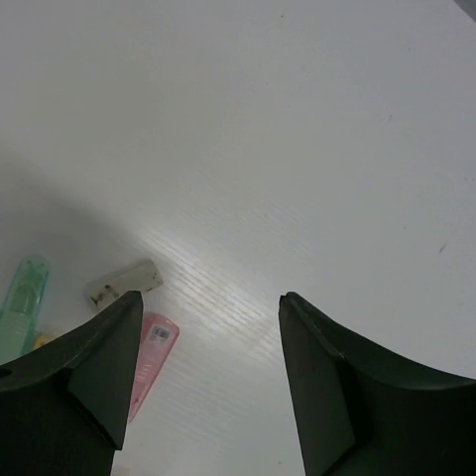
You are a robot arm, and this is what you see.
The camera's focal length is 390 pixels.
claw tip to the pink stub @ x=158, y=337 distance (mm) ... 157
